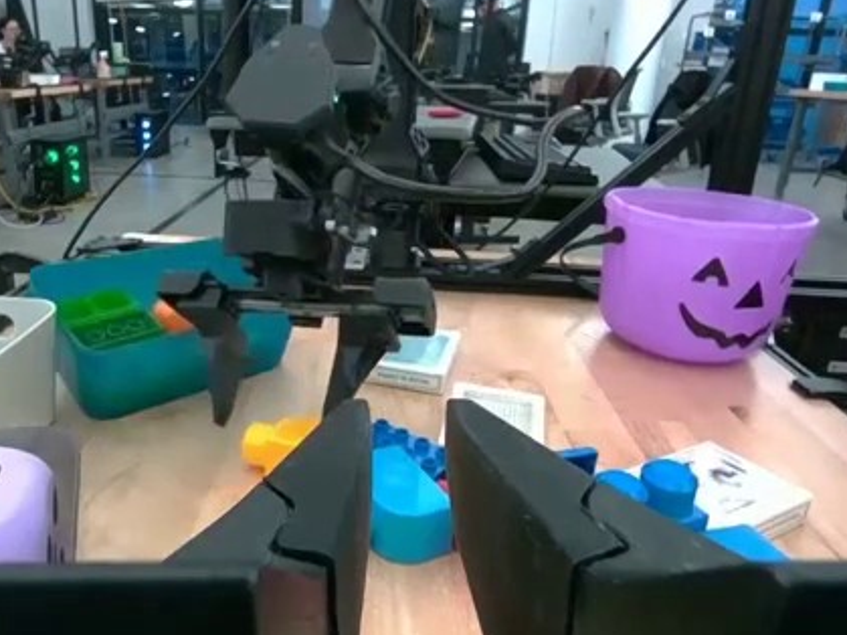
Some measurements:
Query: Would a 20 cm advance of the TCP along its approach vector fall short of the blue bin seen at (124,379)? Write 1 for yes and 0 for no.
Result: 1
Query: Would the gripper have to move left or right to meet the blue bin seen at (124,379)?
Result: left
